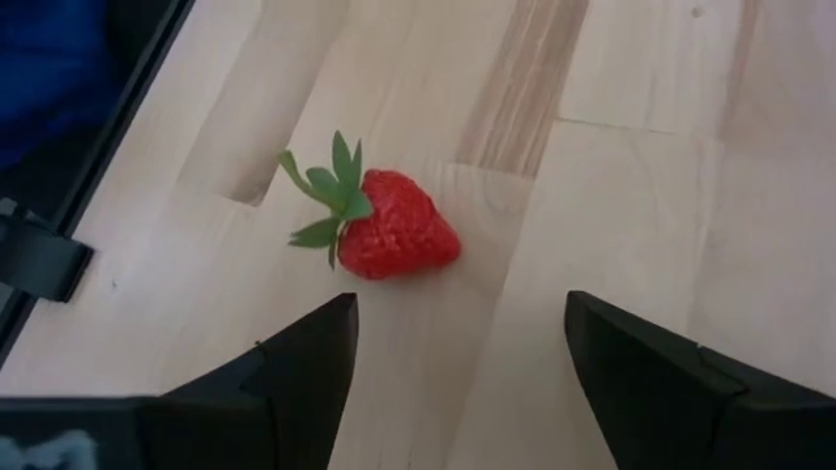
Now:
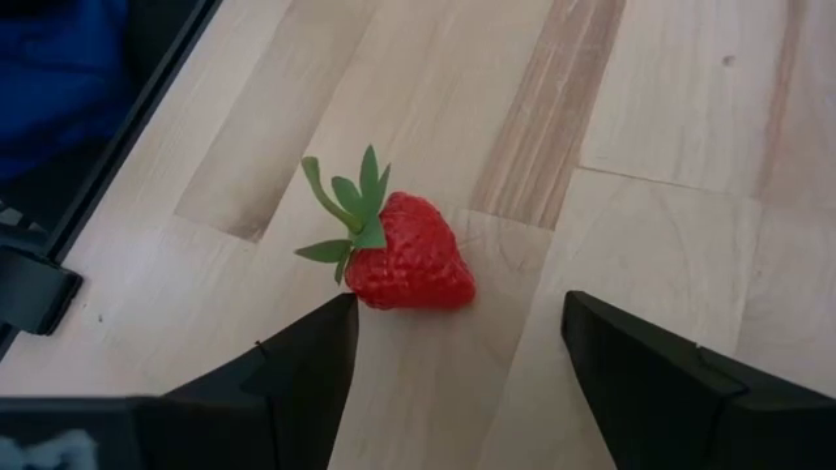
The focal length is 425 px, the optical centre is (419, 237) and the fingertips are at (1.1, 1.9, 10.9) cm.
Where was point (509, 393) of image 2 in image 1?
[495, 341]
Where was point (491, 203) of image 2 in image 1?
[477, 154]
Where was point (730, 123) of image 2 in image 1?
[698, 70]
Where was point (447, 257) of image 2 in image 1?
[429, 219]
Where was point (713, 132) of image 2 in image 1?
[682, 79]
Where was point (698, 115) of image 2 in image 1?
[668, 64]
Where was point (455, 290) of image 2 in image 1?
[442, 246]
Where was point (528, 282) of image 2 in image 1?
[512, 225]
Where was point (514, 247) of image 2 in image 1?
[498, 194]
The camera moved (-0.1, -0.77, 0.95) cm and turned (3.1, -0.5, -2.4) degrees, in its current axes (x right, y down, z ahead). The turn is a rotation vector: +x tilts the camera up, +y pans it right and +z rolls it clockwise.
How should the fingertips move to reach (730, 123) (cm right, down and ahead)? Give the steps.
Same point in image 1: (698, 70)
Lens distortion: small
Corrected for the turn = (698, 70) rotated by (-3.1, 0.5, 2.4) degrees = (704, 107)
Parallax in x = 704 − 730 = -26 px
Pixels from centre = 704 − 419 = 285 px
Depth = (focal length × move right − pixels from centre × move ahead) / parallax = (425 × (-0.1) − 285 × 0.95) / (-26) = (-42.5 − 270.75) / (-26) = -313.25 / (-26) = 12.0 cm
Right of the camera ≈ 8.9 cm
Down from the camera ≈ -3.3 cm
Offset = (right, down, depth) − fingertips = (8.9, -3.3, 12.0) − (1.1, 1.9, 10.9) = (7.8, -5.2, 1.1) cm
Between the fingers? no
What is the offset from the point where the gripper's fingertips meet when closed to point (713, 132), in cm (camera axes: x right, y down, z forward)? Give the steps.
Same point in image 1: (682, 79)
Lens distortion: small
Corrected for the turn = (682, 79) rotated by (-3.1, 0.5, 2.4) degrees = (688, 115)
Parallax in x = 688 − 713 = -25 px
Pixels from centre = 688 − 419 = 269 px
Depth = (focal length × move right − pixels from centre × move ahead) / parallax = (425 × (-0.1) − 269 × 0.95) / (-25) = (-42.5 − 255.55) / (-25) = -298.05 / (-25) = 11.9 cm
Right of the camera ≈ 8.4 cm
Down from the camera ≈ -3.0 cm
Offset = (right, down, depth) − fingertips = (8.4, -3.0, 11.9) − (1.1, 1.9, 10.9) = (7.3, -4.9, 1.0) cm
Between the fingers? no
